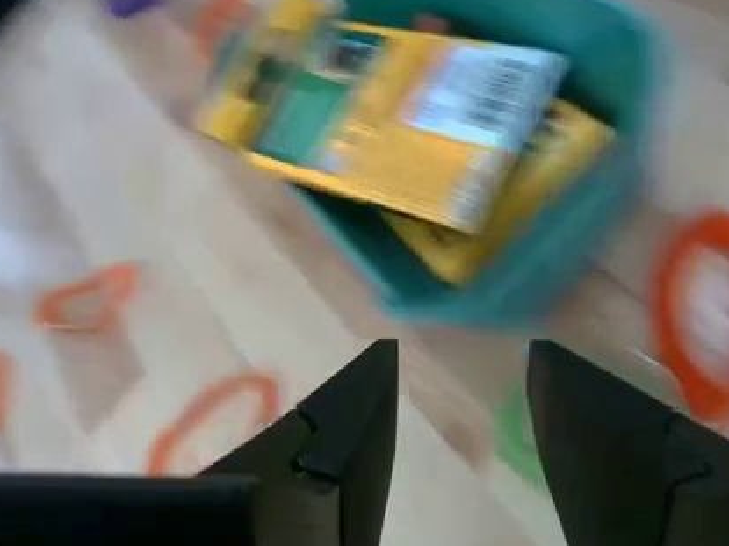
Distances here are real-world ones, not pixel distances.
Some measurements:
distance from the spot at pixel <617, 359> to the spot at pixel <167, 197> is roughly 245 millimeters
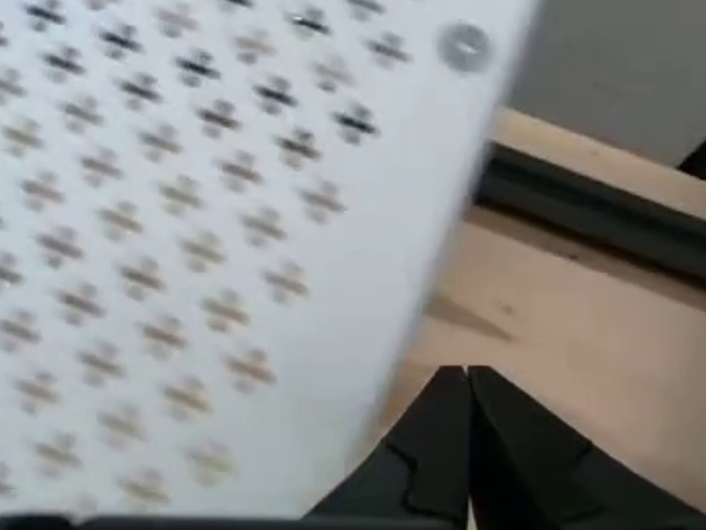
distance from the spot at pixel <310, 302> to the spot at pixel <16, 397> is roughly 51 millimeters
